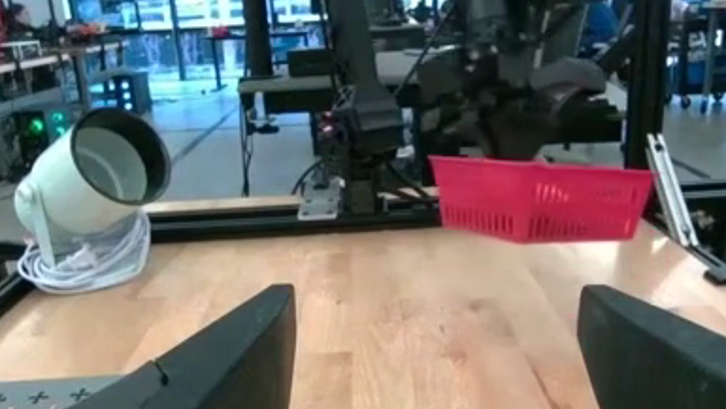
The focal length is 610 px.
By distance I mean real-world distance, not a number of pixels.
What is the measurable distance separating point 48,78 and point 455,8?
5336 millimetres

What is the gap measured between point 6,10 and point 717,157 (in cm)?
511.0

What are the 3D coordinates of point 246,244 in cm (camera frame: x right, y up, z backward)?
(-14.8, -5.0, -78.3)

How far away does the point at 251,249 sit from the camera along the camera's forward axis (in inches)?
29.95

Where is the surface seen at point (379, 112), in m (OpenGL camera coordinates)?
(0.021, 0.113, -0.747)

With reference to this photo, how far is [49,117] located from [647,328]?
5511 millimetres

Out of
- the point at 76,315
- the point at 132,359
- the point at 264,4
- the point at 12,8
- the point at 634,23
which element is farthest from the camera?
the point at 12,8

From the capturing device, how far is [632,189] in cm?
47.2

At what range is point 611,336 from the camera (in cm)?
9.3

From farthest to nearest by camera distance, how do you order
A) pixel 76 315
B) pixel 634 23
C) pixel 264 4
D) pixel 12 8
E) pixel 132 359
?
pixel 12 8 > pixel 264 4 > pixel 634 23 > pixel 76 315 > pixel 132 359

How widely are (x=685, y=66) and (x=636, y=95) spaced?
15.054 feet

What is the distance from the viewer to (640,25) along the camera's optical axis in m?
0.723

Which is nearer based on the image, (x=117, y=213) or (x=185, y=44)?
(x=117, y=213)

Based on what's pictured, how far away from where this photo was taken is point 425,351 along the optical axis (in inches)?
20.26

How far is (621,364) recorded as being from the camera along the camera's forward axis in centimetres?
9.0

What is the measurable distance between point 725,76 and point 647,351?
215.74 inches

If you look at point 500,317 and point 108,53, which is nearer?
point 500,317

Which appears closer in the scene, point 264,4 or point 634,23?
point 634,23

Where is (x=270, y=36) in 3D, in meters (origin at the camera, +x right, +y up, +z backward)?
(-0.193, 0.352, -1.284)

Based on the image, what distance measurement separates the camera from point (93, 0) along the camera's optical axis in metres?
5.028

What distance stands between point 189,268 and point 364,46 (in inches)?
13.20

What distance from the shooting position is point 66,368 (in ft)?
1.714

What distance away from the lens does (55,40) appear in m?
4.897
